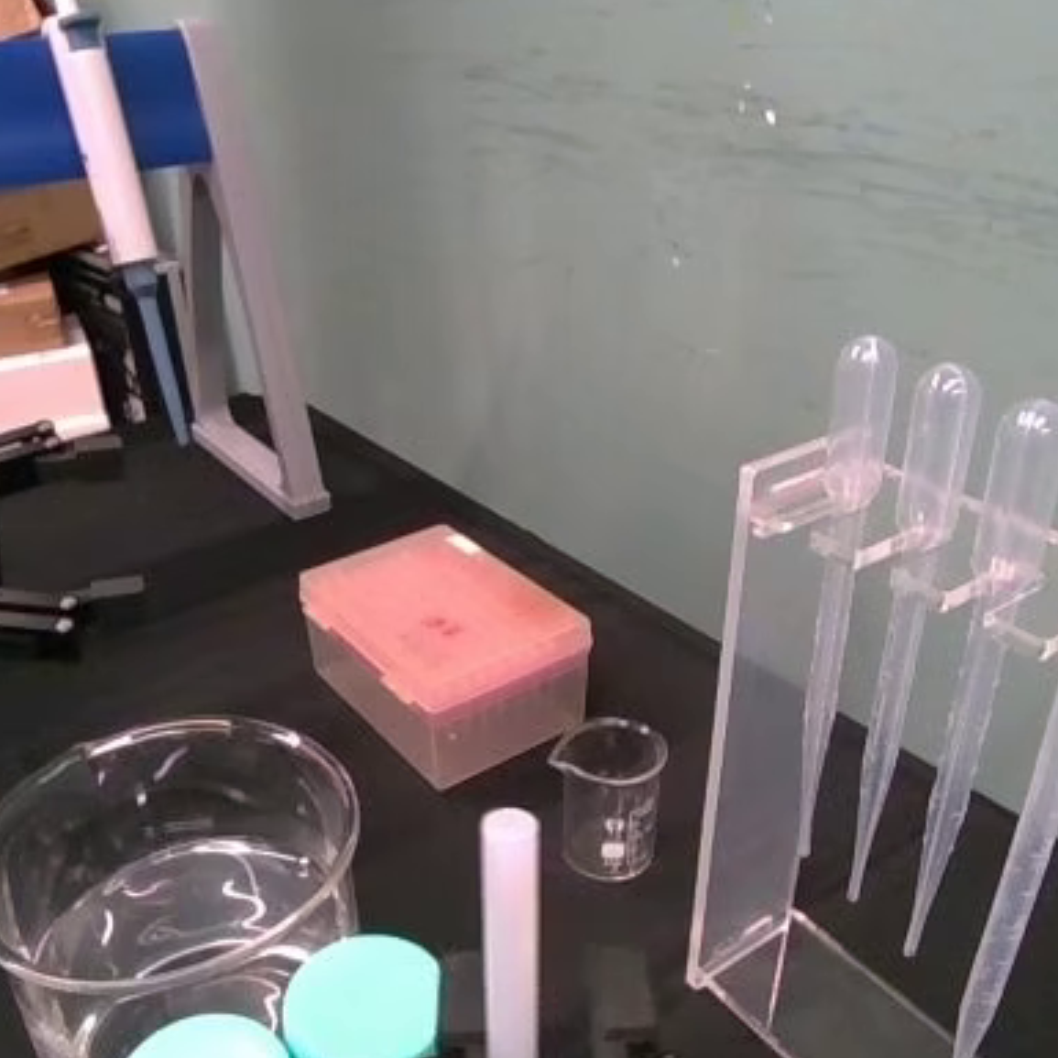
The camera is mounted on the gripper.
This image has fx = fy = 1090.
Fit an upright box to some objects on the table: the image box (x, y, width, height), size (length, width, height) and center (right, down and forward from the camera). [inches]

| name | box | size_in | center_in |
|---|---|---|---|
| clear glass beaker | [550, 717, 118, 165] | [1.6, 1.5, 1.9] | [1.2, 4.1, 16.0] |

